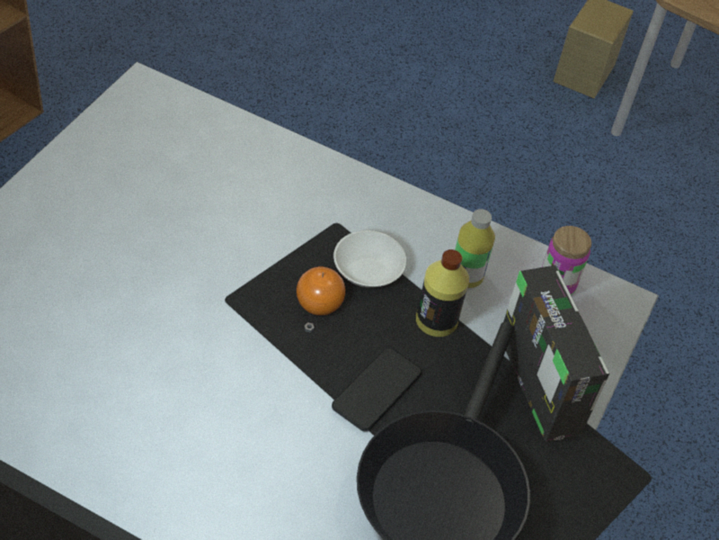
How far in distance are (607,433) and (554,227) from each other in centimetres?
60.3

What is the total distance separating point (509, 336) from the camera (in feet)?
5.61

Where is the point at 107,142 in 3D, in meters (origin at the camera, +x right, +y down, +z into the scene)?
(-0.438, -0.221, 1.984)

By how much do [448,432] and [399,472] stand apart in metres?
0.10

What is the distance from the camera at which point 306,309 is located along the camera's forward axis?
1763 mm

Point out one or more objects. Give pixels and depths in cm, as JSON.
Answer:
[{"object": "bowl", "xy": [369, 258], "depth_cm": 186.6}, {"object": "jar", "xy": [569, 255], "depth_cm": 177.5}]

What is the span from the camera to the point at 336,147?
2.99 meters

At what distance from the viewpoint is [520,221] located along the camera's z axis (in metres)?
2.88

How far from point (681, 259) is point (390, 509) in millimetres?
1526

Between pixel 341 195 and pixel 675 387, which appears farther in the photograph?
pixel 675 387

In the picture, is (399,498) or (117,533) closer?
(117,533)

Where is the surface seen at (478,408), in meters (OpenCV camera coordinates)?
(0.172, 0.199, 1.649)

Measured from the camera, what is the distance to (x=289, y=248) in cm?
187.0

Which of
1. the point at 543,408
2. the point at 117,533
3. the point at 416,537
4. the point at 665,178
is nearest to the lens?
the point at 117,533

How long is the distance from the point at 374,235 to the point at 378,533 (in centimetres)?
54.1

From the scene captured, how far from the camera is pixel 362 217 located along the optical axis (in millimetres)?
1930

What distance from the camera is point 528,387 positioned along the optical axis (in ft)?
5.61

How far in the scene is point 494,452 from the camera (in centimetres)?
163.0
